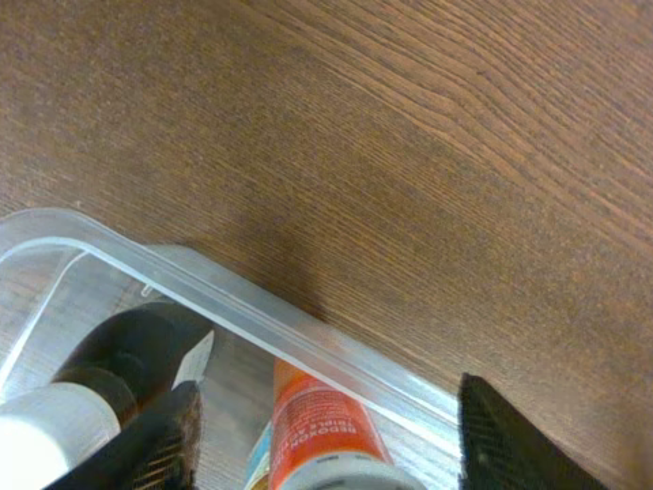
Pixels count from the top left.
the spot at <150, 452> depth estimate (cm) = 6.7
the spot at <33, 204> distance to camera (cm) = 19.6
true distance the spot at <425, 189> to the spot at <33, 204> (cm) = 18.0
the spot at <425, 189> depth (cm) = 20.8
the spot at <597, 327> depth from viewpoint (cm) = 21.9
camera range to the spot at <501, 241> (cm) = 21.3
